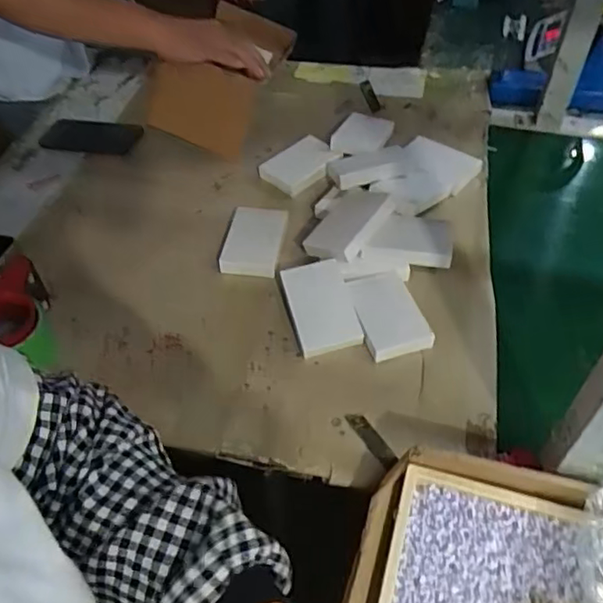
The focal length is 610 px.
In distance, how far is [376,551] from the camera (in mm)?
531

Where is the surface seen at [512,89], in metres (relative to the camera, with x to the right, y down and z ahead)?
(0.365, -0.366, 1.051)

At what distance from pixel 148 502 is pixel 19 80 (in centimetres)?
99.4

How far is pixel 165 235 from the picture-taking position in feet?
2.765

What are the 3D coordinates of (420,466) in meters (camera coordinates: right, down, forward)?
(0.111, 0.154, 0.568)

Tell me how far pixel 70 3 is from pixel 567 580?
33.29 inches

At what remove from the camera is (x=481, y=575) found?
1.704 feet

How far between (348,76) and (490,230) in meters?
0.433

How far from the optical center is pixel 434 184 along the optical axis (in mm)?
868

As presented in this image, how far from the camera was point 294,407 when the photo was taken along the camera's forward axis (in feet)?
2.144

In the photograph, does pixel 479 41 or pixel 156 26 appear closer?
pixel 156 26

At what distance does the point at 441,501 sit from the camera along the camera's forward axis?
556 millimetres

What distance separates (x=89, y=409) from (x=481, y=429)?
41.3cm

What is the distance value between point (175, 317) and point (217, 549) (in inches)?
18.79

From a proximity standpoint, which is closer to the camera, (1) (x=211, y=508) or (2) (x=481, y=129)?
(1) (x=211, y=508)

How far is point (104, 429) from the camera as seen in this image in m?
0.357

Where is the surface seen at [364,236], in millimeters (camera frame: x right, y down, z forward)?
(78, -81, 753)

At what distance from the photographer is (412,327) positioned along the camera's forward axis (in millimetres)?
696

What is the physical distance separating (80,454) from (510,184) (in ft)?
2.603

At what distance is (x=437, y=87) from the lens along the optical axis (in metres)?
1.086

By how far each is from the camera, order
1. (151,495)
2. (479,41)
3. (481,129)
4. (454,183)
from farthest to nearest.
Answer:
(479,41), (481,129), (454,183), (151,495)

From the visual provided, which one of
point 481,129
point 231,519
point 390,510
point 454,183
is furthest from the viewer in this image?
point 481,129

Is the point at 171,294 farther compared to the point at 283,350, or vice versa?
the point at 171,294
